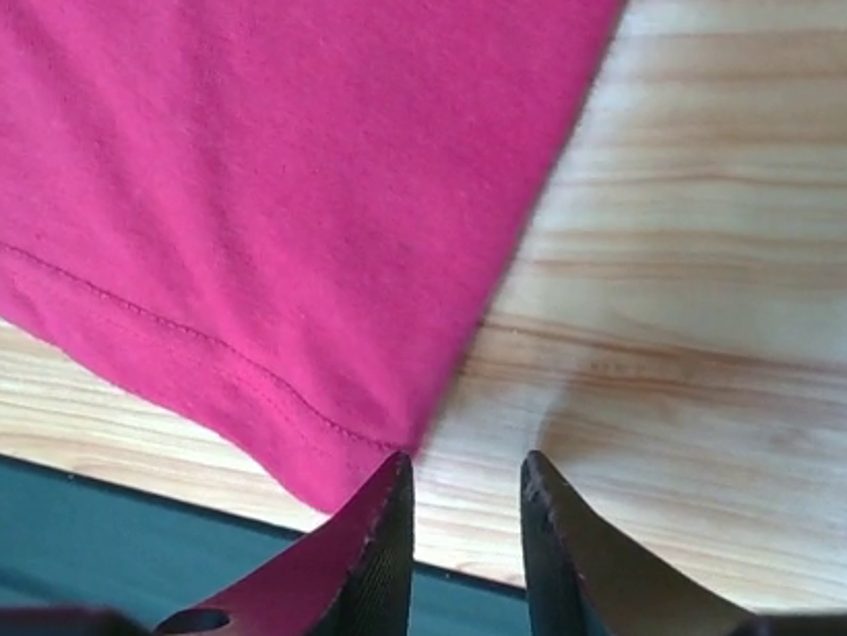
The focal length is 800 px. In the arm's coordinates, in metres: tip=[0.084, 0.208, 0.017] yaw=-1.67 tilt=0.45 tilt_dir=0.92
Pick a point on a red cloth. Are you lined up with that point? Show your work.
Red cloth: pixel (224, 133)
Spot straight below the gripper: (483, 457)
Offset right in the picture ≈ -0.045 m
Offset up in the picture ≈ 0.059 m
Picture right, in the arm's axes = (cos(yaw), sin(yaw)) = (cos(-1.67), sin(-1.67)) = (-0.099, -0.995)
Picture up, in the arm's axes = (-sin(yaw), cos(yaw)) = (0.995, -0.099)
Move = offset right × picture right + offset up × picture up = -0.045 × (-0.099, -0.995) + 0.059 × (0.995, -0.099) = (0.063, 0.039) m
Goal = tip + move = (0.084, 0.208) + (0.063, 0.039) = (0.147, 0.247) m
Distance to move = √(0.063² + 0.039²) = 0.074 m
Lined up (within 0.02 m)? 0.074 ≥ 0.02, so no
